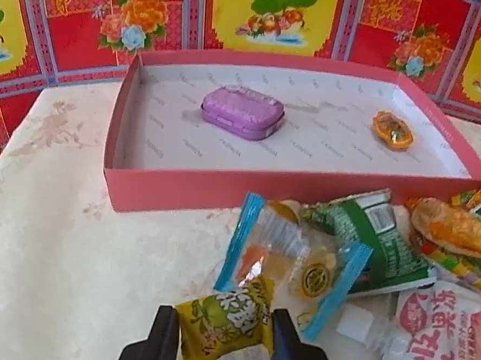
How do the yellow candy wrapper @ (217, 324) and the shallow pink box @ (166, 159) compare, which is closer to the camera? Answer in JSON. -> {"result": "yellow candy wrapper"}
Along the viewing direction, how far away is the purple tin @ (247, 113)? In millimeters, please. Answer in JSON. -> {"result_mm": 231}
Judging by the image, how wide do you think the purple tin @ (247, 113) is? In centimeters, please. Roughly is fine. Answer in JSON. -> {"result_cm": 6}
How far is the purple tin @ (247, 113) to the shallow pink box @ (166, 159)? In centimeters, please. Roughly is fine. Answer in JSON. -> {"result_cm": 7}
